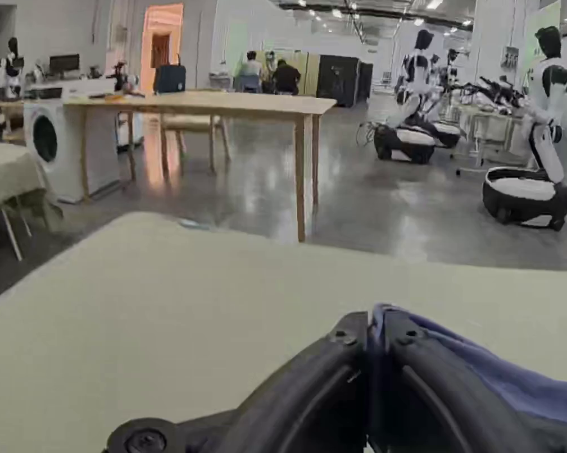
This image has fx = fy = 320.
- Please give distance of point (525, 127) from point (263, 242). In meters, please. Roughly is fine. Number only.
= 2.13
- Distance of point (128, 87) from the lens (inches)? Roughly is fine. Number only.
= 116
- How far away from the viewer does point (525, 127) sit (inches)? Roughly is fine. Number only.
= 70
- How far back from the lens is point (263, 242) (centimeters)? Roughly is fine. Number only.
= 92
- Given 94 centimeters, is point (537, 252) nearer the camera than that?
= no
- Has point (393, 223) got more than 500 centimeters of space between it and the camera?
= no
